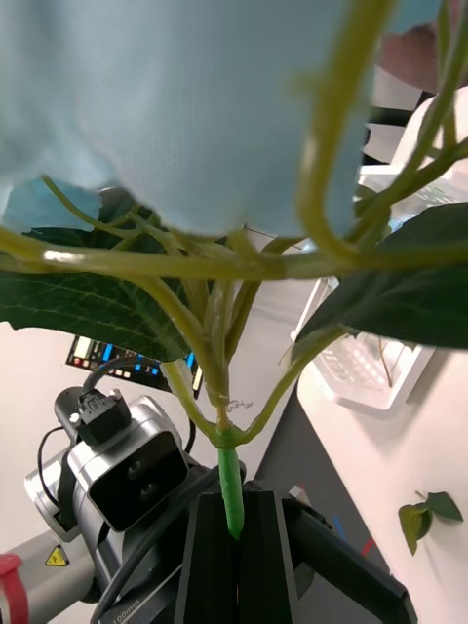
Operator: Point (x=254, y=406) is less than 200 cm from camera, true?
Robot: no
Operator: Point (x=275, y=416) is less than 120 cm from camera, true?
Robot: no
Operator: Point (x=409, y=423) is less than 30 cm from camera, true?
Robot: no
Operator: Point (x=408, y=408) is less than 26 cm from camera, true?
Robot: no
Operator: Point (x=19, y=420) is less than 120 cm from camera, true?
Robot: no
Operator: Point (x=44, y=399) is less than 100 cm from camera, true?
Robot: no
